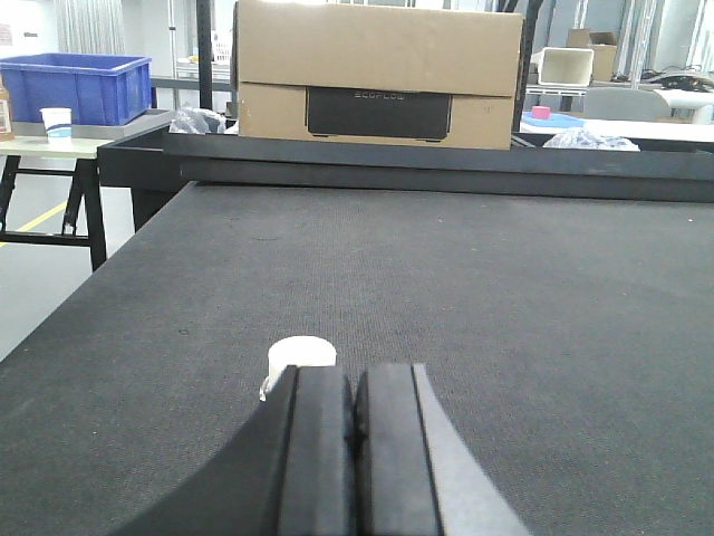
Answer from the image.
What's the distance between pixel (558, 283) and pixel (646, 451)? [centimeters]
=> Approximately 26.6 cm
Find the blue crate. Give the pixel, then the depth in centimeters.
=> (78, 88), 127.2 cm
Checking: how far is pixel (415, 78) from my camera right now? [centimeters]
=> Approximately 88.5 cm
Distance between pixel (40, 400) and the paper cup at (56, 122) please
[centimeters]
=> Approximately 105.9 cm
